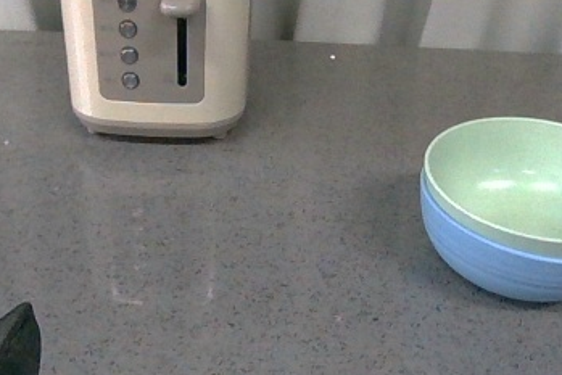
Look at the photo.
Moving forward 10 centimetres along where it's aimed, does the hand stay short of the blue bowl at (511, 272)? Yes
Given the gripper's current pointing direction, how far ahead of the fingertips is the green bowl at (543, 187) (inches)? About 12.2 inches, forward only.
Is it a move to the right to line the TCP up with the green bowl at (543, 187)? Yes
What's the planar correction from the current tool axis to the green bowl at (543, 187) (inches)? It's 8.0 inches to the right and 5.9 inches down.
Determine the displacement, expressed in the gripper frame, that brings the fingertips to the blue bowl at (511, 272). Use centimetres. The fingertips will meet the blue bowl at (511, 272) after a gripper-frame move of 14.3 centimetres to the right, 14.8 centimetres down and 21.0 centimetres forward.
